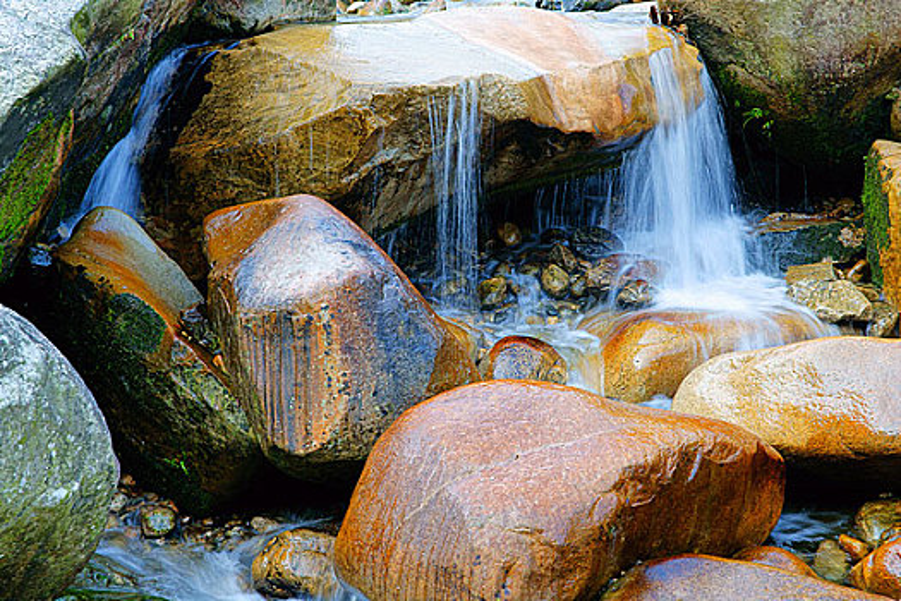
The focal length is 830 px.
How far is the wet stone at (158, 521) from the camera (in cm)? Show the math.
Opposite edges: (139, 521), (178, 521)
Physical span ~ 19.5 cm
Span in the image = 178 - 139 = 39 px
Depth = focal length * physical span / span in the image = 830 * 19.5 / 39 = 415.0 cm
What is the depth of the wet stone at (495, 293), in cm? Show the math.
Opposite edges: (493, 276), (493, 307)
Physical span ~ 23.2 cm
Span in the image = 307 - 276 = 31 px
Depth = focal length * physical span / span in the image = 830 * 23.2 / 31 = 621.2 cm
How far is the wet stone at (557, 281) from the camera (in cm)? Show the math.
Opposite edges: (555, 264), (555, 298)
Physical span ~ 26.8 cm
Span in the image = 298 - 264 = 34 px
Depth = focal length * physical span / span in the image = 830 * 26.8 / 34 = 654.2 cm
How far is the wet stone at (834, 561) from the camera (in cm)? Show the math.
Opposite edges: (832, 540), (832, 581)
Physical span ~ 19.4 cm
Span in the image = 581 - 540 = 41 px
Depth = focal length * physical span / span in the image = 830 * 19.4 / 41 = 392.7 cm
